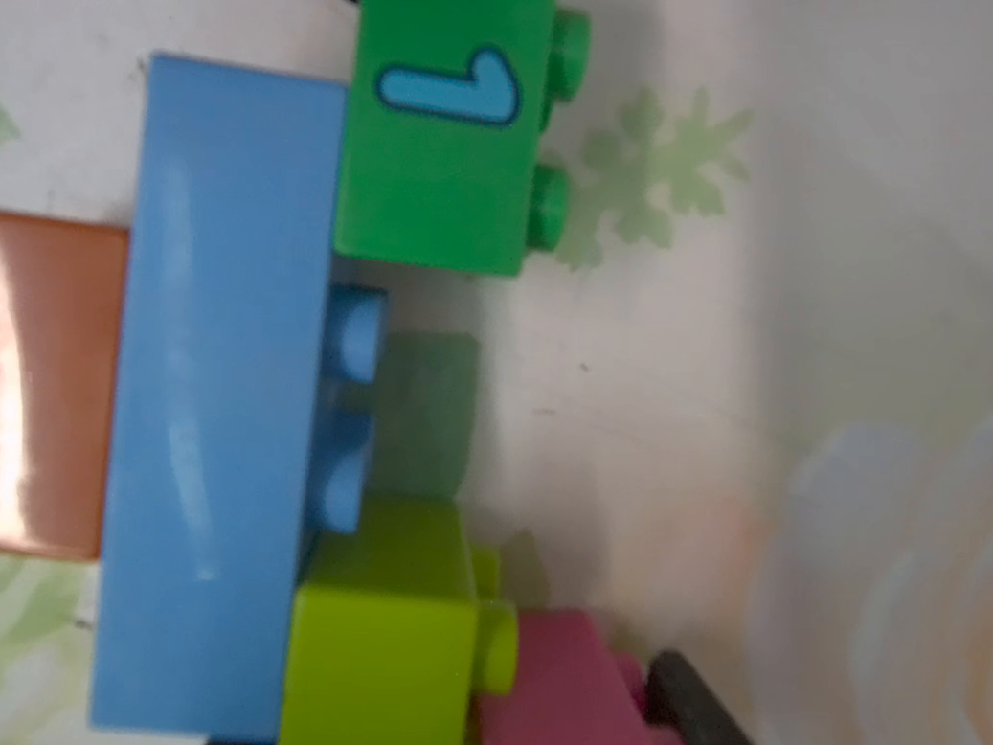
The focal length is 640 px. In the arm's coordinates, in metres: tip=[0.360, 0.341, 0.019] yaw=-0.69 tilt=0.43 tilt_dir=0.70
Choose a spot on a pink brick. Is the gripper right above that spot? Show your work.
Pink brick: at (566, 742)
Where the gripper would land: (478, 676)
Error right in the image ≈ 0.008 m
Error up in the image ≈ 0.005 m (as if seen from straight overhead; perspective puts the point's pixel below the landing spot)
Image right, in the arm's axes = (cos(yaw), sin(yaw)) = (cos(-0.69), sin(-0.69)) = (0.771, -0.637)
Image up, in the arm's axes = (-sin(yaw), cos(yaw)) = (0.637, 0.771)
Move = error right · image right + error up · image up = 0.008 · (0.771, -0.637) + 0.005 · (0.637, 0.771) = (0.009, -0.001) m
Goal = tip + move = (0.360, 0.341) + (0.009, -0.001) = (0.369, 0.340) m
Distance to move = √(0.009² + (-0.001)²) = 0.009 m
Lined up (within 0.02 m)? 0.009 < 0.02, so yes
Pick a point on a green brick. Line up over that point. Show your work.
Green brick: at (446, 88)
Where the gripper would land: (478, 676)
Error right in the image ≈ -0.007 m
Error up in the image ≈ 0.073 m
Image right, in the arm's axes = (cos(yaw), sin(yaw)) = (cos(-0.69), sin(-0.69)) = (0.771, -0.637)
Image up, in the arm's axes = (-sin(yaw), cos(yaw)) = (0.637, 0.771)
Move = error right · image right + error up · image up = -0.007 · (0.771, -0.637) + 0.073 · (0.637, 0.771) = (0.041, 0.061) m
Goal = tip + move = (0.360, 0.341) + (0.041, 0.061) = (0.401, 0.402) m
Distance to move = √(0.041² + 0.061²) = 0.073 m
Lined up before moving (within 0.02 m)? 0.073 ≥ 0.02, so no
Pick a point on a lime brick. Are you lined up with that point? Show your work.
Lime brick: at (378, 684)
Where the gripper would land: (478, 676)
Error right in the image ≈ -0.014 m
Error up in the image ≈ 0.013 m
Image right, in the arm's axes = (cos(yaw), sin(yaw)) = (cos(-0.69), sin(-0.69)) = (0.771, -0.637)
Image up, in the arm's axes = (-sin(yaw), cos(yaw)) = (0.637, 0.771)
Move = error right · image right + error up · image up = -0.014 · (0.771, -0.637) + 0.013 · (0.637, 0.771) = (-0.003, 0.019) m
Goal = tip + move = (0.360, 0.341) + (-0.003, 0.019) = (0.357, 0.360) m
Distance to move = √((-0.003)² + 0.019²) = 0.019 m
Lined up (within 0.02 m)? 0.019 < 0.02, so yes
